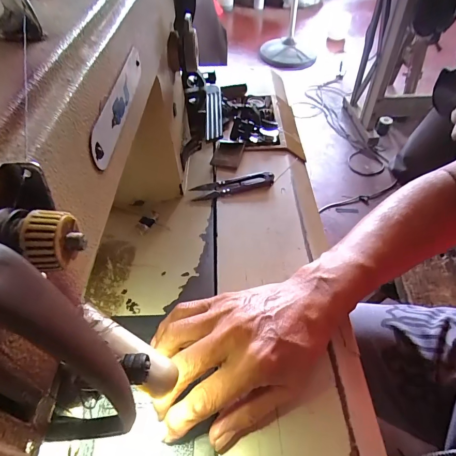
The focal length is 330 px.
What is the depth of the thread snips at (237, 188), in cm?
39.3
